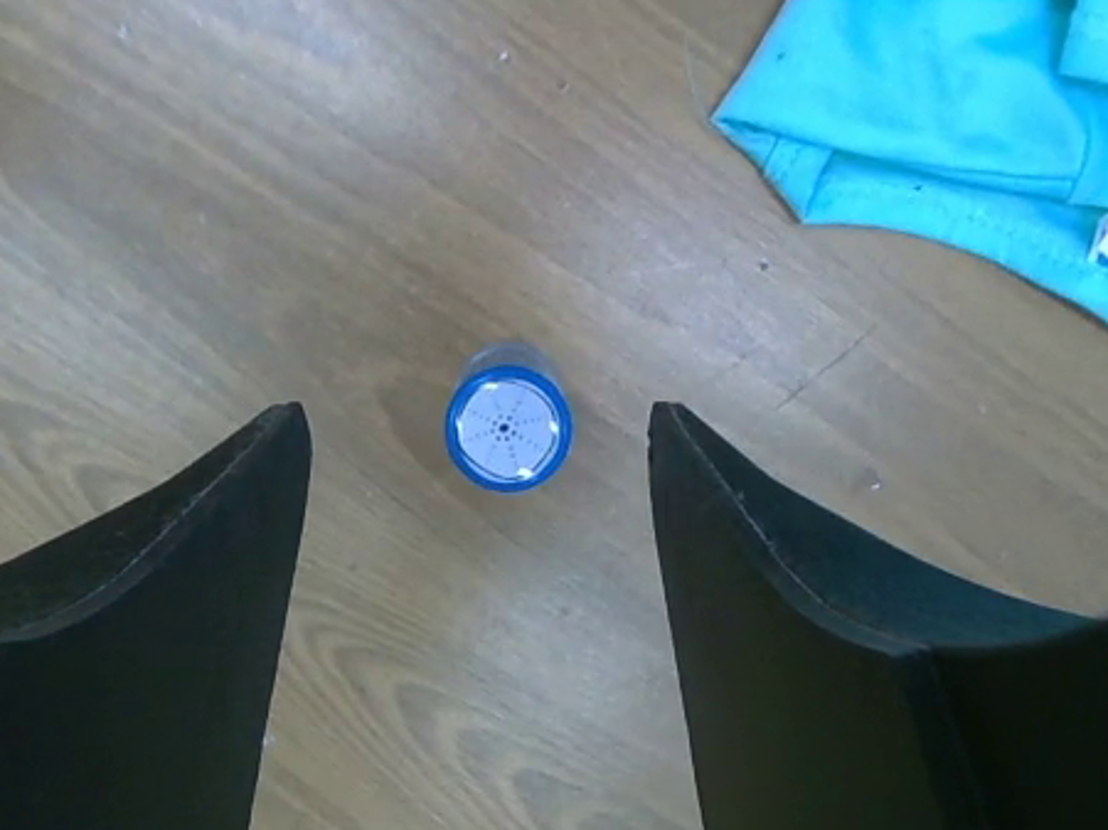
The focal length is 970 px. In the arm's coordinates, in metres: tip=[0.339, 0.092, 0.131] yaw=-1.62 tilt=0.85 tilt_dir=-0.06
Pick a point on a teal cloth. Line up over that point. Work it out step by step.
Teal cloth: at (1030, 35)
Spot straight below the gripper: (483, 383)
Offset right in the image ≈ 0.146 m
Offset up in the image ≈ 0.085 m
Image right, in the arm's axes = (cos(yaw), sin(yaw)) = (cos(-1.62), sin(-1.62)) = (-0.049, -0.999)
Image up, in the arm's axes = (-sin(yaw), cos(yaw)) = (0.999, -0.049)
Move = offset right × image right + offset up × image up = 0.146 × (-0.049, -0.999) + 0.085 × (0.999, -0.049) = (0.078, -0.150) m
New position = tip + move = (0.339, 0.092) + (0.078, -0.150) = (0.417, -0.058) m
Length of the move = √(0.078² + (-0.150)²) = 0.169 m
Already lined up (within 0.02 m)? 0.169 ≥ 0.02, so no
